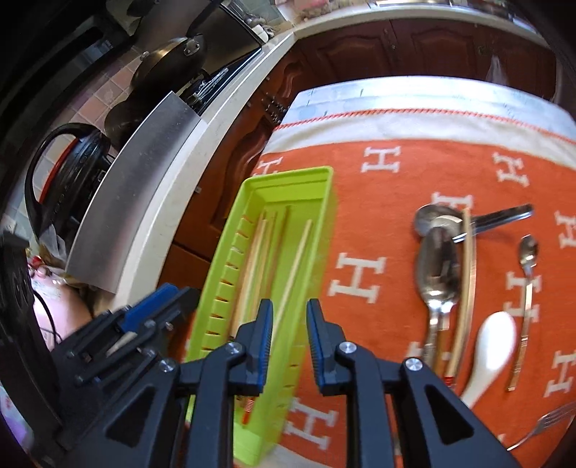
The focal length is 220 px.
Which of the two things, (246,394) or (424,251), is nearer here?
(246,394)

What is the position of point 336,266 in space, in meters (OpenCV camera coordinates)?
(0.046, 0.017, 0.213)

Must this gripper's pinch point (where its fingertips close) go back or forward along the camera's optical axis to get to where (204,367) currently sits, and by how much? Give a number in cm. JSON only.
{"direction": "back", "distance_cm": 6.3}

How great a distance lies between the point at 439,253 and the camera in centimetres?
14.7

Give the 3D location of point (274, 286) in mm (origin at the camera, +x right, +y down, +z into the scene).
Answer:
(-16, 41, 237)

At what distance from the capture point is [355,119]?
0.929 ft

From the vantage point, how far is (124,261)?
0.842 ft

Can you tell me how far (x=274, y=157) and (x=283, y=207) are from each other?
0.11 metres

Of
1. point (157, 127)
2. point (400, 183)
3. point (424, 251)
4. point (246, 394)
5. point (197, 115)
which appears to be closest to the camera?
point (246, 394)

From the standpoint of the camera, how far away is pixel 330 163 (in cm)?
27.1

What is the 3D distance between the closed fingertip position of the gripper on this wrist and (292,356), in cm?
5.9

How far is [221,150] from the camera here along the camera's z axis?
35.5 cm

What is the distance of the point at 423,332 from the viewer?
149 mm

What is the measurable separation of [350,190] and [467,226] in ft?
0.45

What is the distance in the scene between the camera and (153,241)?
250 mm

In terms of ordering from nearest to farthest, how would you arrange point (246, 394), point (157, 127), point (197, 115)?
point (246, 394), point (157, 127), point (197, 115)

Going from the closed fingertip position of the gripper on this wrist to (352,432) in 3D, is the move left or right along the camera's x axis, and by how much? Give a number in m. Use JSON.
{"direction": "right", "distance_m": 0.016}

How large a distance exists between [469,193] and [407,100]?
0.651ft

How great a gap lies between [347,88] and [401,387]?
465mm

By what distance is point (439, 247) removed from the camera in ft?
0.48

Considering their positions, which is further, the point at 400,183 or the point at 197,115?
the point at 197,115

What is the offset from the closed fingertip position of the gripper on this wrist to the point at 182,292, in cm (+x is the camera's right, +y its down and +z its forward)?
(-7.7, -0.5, 1.4)

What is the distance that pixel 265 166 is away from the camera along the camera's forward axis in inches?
12.96

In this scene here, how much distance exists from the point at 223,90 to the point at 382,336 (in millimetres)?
543

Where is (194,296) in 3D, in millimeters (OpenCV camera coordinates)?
(-70, 35, 151)

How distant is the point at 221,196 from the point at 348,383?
1.205 ft

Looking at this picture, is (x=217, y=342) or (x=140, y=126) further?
(x=140, y=126)
